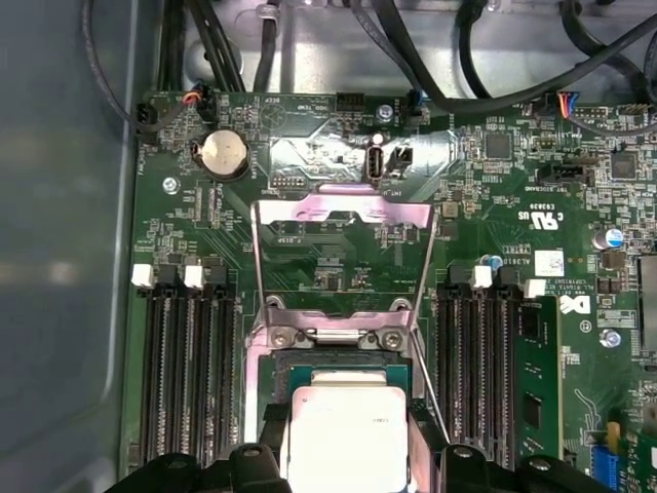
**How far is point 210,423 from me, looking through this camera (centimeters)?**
Estimated at 17.0 centimeters.

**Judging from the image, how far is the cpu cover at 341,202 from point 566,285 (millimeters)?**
Just about 106 millimeters.

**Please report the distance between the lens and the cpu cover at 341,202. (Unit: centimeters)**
Maybe 18.0 centimeters.

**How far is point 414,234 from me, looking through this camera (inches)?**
Maybe 7.1 inches.

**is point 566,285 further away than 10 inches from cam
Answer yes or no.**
no

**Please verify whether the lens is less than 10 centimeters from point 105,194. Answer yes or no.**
no

